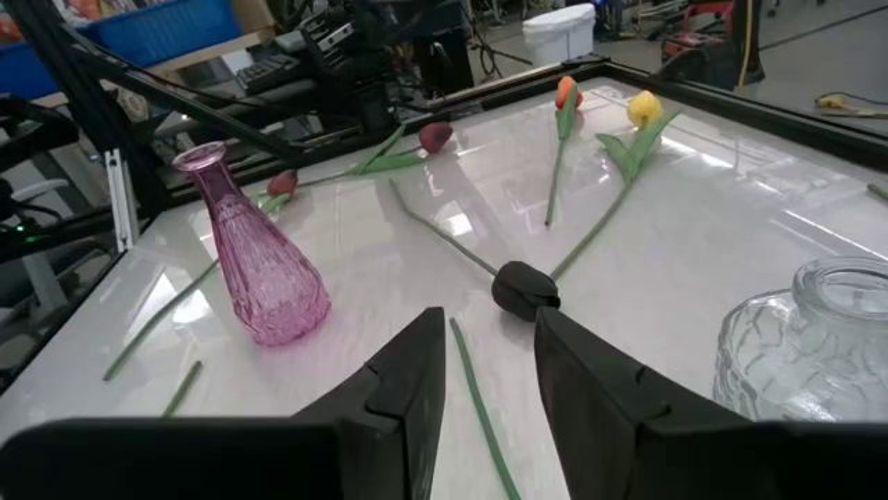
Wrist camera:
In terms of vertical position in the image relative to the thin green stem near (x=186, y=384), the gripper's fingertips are further up.
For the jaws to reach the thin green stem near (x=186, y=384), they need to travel 20.8 cm left, 15.2 cm down and 18.0 cm forward.
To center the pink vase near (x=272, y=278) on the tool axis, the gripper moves 14.0 cm left and 7.5 cm down.
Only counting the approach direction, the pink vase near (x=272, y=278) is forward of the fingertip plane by 19.9 cm.
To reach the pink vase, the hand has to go left.
